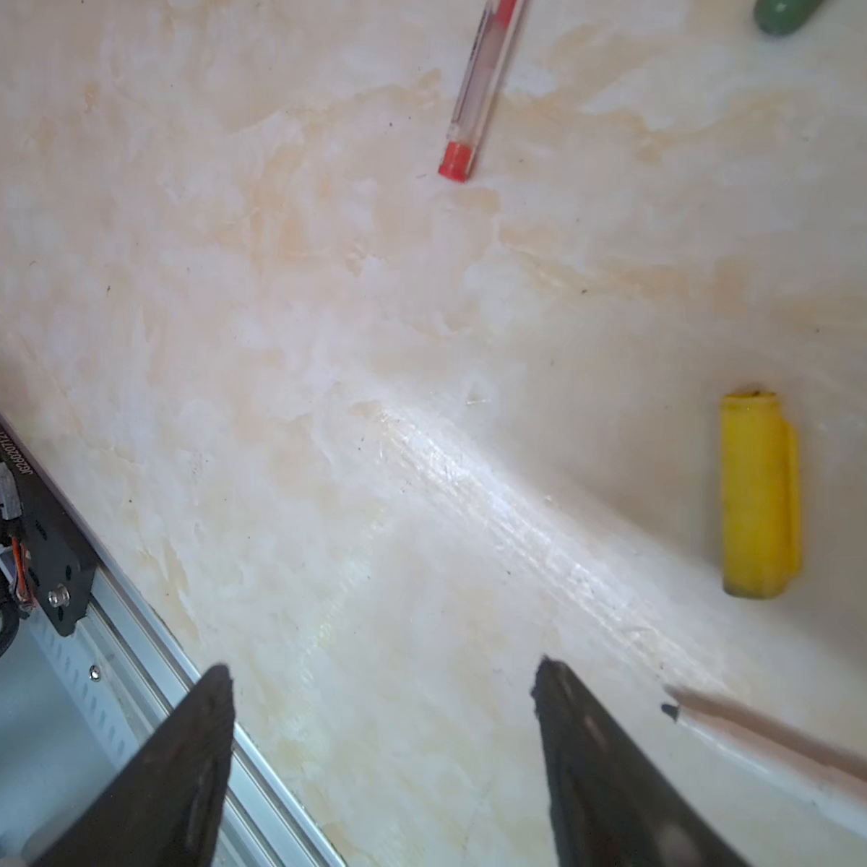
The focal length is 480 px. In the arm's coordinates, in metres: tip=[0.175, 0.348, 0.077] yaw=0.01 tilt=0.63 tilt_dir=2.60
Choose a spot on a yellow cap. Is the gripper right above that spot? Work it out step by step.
Yellow cap: pixel (756, 494)
Going straight down, the gripper lands at: (495, 566)
Gap right in the image ≈ 0.060 m
Gap up in the image ≈ 0.033 m
Image right, in the arm's axes = (cos(yaw), sin(yaw)) = (cos(0.01), sin(0.01)) = (1.000, 0.010)
Image up, in the arm's axes = (-sin(yaw), cos(yaw)) = (-0.010, 1.000)
Move = gap right × image right + gap up × image up = 0.060 × (1.000, 0.010) + 0.033 × (-0.010, 1.000) = (0.060, 0.034) m
New position = tip + move = (0.175, 0.348) + (0.060, 0.034) = (0.235, 0.382) m
Distance to move = √(0.060² + 0.034²) = 0.069 m
Lined up (within 0.02 m)? 0.069 ≥ 0.02, so no
